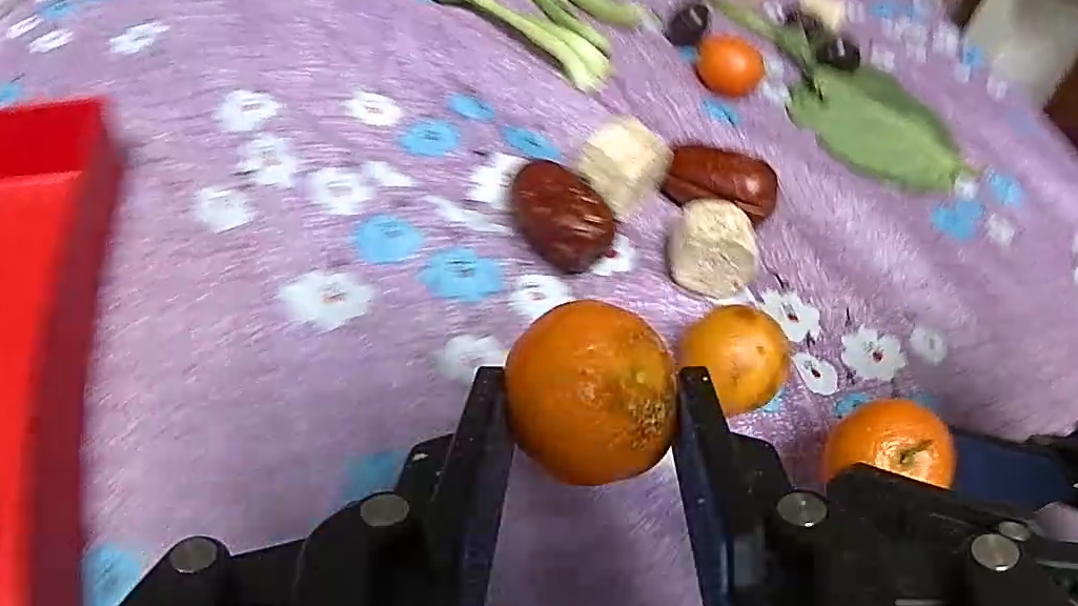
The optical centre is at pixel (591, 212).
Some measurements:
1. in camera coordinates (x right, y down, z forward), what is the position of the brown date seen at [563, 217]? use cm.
(-1.0, 0.0, 20.3)
